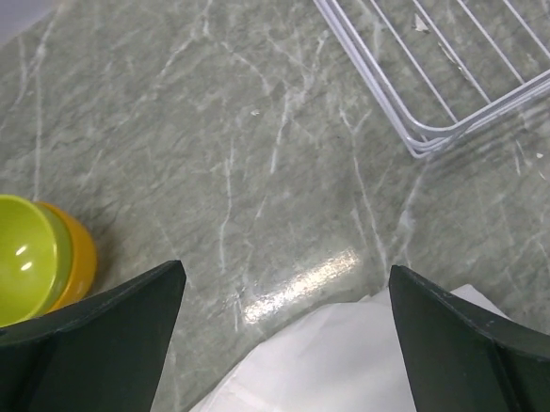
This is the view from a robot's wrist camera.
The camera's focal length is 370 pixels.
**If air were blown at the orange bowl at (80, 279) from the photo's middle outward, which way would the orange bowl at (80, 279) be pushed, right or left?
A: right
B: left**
B: left

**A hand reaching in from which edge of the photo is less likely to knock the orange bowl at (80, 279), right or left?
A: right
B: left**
A: right

